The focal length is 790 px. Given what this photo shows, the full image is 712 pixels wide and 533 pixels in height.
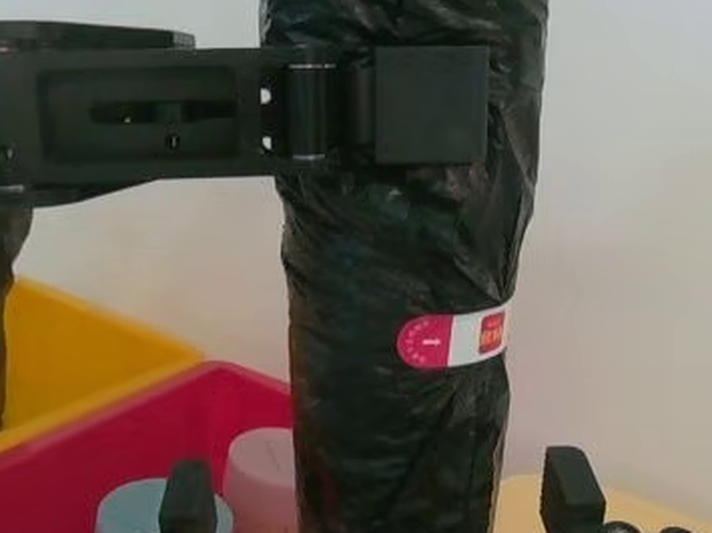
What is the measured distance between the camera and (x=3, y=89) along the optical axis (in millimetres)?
109

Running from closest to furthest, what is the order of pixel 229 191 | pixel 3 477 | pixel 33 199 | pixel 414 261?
pixel 33 199 < pixel 414 261 < pixel 3 477 < pixel 229 191

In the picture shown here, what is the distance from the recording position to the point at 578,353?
17.29 inches

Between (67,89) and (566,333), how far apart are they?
14.54 inches

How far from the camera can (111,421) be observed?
0.367 metres

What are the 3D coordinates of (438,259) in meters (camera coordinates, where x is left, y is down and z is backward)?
(-0.014, -0.001, -0.135)

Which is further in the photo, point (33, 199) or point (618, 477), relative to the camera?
point (618, 477)

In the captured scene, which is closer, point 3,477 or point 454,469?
point 454,469

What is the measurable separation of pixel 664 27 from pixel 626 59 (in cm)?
2.2

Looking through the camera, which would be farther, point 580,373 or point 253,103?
point 580,373

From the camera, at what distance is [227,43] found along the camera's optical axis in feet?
1.595

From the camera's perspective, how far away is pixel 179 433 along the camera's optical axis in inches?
16.62

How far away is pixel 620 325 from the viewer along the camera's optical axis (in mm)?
427

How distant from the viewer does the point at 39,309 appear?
1.616ft

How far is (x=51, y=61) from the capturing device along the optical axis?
0.110m

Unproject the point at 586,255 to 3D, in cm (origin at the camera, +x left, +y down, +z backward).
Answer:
(-12.4, -0.6, -42.7)

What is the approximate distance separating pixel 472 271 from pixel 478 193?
0.014 meters

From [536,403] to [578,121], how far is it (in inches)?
6.32

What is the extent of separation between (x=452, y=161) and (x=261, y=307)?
397 millimetres

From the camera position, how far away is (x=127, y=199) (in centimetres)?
54.1

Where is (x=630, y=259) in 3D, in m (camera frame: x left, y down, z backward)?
(-0.145, -0.003, -0.417)

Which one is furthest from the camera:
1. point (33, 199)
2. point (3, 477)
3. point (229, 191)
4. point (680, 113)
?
point (229, 191)
